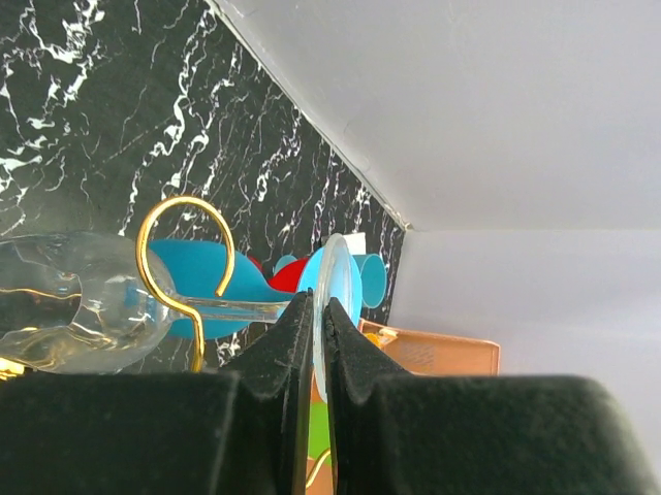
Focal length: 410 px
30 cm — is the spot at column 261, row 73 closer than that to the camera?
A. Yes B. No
B

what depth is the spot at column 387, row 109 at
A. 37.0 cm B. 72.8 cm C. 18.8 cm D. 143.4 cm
B

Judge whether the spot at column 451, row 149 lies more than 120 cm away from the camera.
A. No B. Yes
A

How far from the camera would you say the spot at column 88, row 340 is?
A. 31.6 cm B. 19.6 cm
B

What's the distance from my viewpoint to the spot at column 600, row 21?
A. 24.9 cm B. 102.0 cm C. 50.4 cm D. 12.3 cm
C

